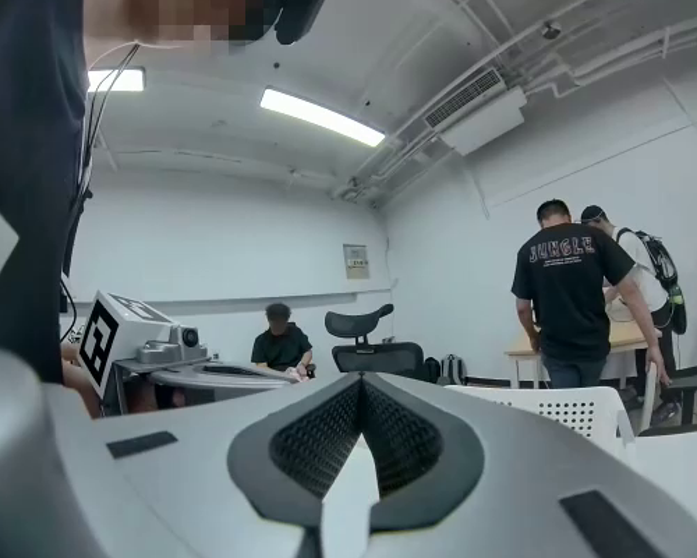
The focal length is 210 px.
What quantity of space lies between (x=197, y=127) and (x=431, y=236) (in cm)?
344.3

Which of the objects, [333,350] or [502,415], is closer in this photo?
[502,415]

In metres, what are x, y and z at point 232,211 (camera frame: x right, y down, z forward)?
(-1.531, -0.864, 2.512)

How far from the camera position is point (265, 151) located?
2.379 m

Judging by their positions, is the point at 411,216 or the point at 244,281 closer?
the point at 244,281

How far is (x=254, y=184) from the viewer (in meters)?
2.718

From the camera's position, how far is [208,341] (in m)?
2.185

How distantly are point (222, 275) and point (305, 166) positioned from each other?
5.881ft

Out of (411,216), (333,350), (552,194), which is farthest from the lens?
(411,216)

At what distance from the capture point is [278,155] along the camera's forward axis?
97.42 inches

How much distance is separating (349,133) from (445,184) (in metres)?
1.674

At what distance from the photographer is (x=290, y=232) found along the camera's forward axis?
291.0 cm

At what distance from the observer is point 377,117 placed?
222.4 cm

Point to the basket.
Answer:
[570,412]

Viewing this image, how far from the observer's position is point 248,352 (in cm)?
240.5

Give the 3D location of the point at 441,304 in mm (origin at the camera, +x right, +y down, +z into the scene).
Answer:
(1358, 392, 2925)

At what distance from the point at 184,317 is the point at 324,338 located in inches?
70.43

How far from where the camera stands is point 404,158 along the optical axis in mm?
2634
